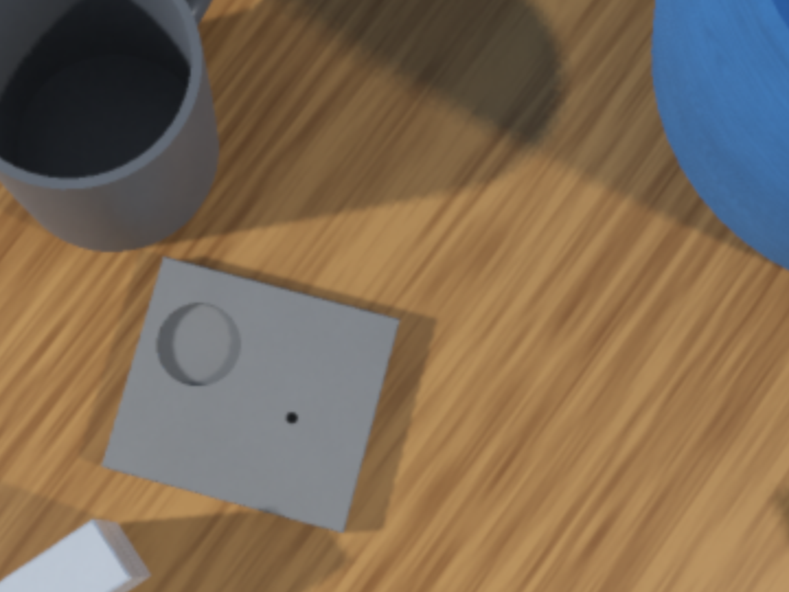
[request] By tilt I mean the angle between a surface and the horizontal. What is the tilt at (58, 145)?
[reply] 0 deg
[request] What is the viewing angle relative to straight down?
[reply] 11 deg
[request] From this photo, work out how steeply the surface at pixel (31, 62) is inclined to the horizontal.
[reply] 89 deg
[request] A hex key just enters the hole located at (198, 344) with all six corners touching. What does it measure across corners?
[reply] 2.8 cm
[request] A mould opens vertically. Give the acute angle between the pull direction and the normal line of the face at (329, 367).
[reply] 0 deg
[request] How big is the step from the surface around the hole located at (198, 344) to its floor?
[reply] 0.4 cm
